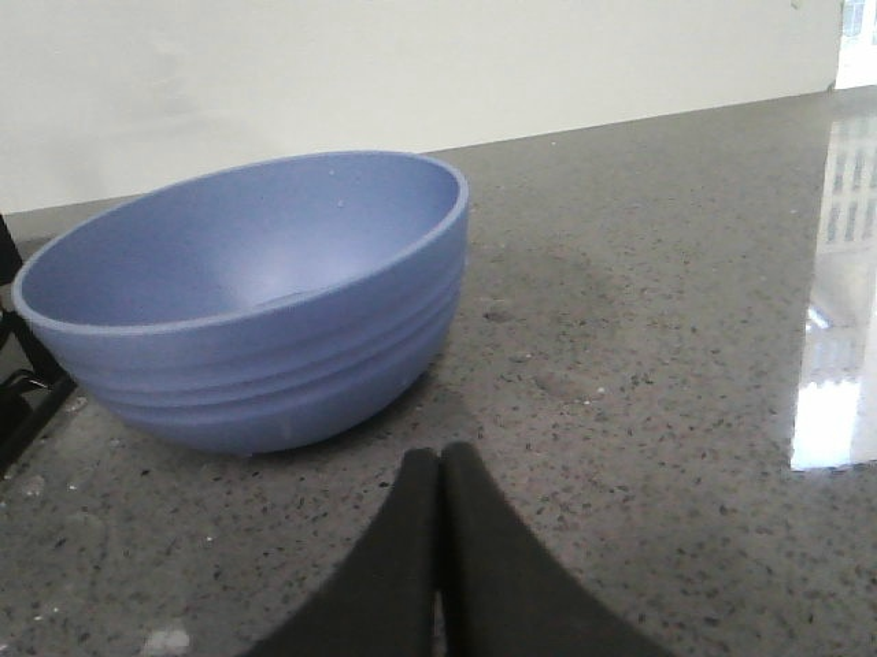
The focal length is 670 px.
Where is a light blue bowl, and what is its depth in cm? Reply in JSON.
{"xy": [162, 284], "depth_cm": 27.6}
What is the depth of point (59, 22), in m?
0.511
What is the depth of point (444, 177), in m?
0.248
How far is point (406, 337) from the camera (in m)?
0.197
